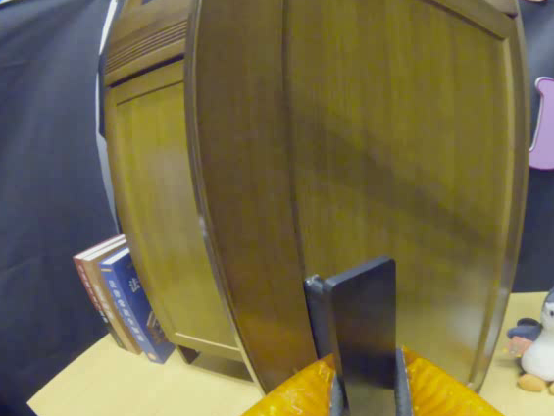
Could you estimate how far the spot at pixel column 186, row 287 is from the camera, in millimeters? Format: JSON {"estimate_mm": 475}
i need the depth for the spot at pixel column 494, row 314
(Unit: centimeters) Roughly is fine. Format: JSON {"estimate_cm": 27}
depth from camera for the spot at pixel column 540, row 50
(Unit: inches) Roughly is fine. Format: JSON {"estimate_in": 21}
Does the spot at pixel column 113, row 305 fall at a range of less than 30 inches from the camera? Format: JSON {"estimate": true}
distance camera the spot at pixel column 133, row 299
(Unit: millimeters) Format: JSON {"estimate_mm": 574}
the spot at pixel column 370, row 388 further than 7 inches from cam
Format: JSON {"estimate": false}
